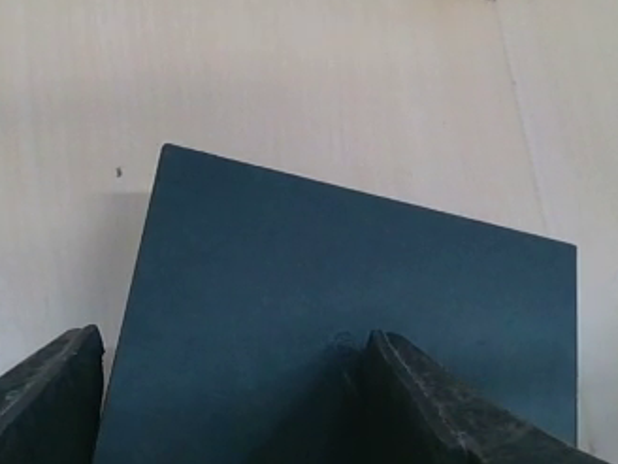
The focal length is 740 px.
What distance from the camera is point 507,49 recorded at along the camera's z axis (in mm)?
225

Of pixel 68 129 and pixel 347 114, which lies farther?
pixel 347 114

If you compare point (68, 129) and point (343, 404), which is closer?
point (343, 404)

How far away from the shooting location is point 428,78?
212 mm

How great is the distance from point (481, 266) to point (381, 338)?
0.035 meters

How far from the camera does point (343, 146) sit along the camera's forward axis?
0.196m

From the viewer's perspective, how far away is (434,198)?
20.1 centimetres

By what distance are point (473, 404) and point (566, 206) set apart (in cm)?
12.6

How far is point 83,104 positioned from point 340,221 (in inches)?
2.77

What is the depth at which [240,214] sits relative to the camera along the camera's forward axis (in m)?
0.149

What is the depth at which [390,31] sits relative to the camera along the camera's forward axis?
21.2 cm

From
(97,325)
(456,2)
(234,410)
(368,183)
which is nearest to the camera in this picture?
(234,410)

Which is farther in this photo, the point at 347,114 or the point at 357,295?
the point at 347,114

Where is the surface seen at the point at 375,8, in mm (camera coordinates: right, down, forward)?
(19, -63, 213)

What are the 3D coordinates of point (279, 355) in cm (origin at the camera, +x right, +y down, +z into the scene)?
(-0.6, 2.3, 13.8)

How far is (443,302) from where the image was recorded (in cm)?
15.3

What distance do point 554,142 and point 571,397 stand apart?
0.091 metres

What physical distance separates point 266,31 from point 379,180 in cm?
5.0

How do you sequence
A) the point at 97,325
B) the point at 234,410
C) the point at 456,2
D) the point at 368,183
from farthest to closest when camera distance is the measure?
the point at 456,2
the point at 368,183
the point at 97,325
the point at 234,410

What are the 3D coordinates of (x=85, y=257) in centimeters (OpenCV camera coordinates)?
(-5.1, 0.6, 16.4)

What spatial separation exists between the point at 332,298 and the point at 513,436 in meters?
0.059

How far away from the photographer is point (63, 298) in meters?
0.160

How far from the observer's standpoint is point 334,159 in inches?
7.63
